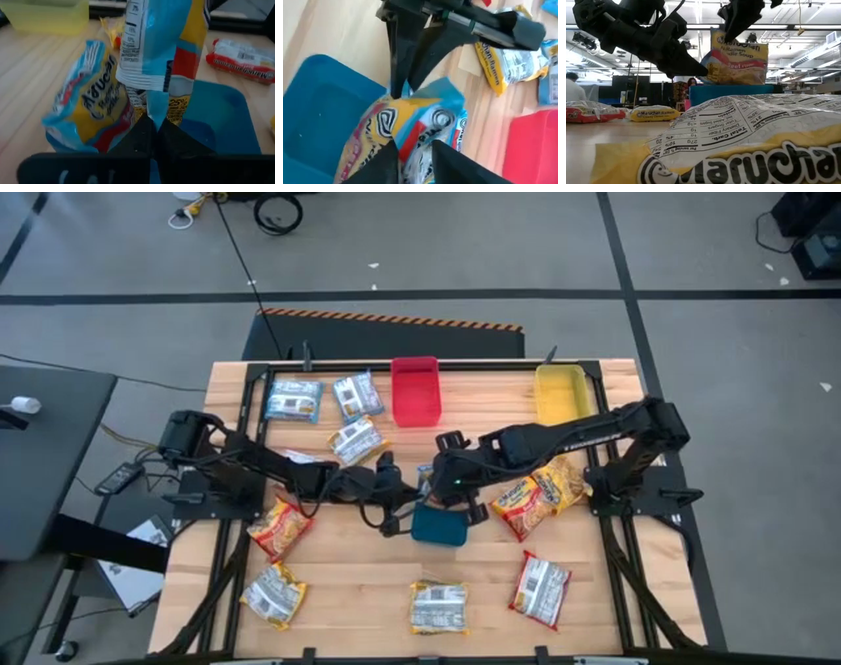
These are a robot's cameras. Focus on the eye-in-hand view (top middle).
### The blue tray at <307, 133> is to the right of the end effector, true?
No

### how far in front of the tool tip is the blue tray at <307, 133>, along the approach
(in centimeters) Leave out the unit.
13.2

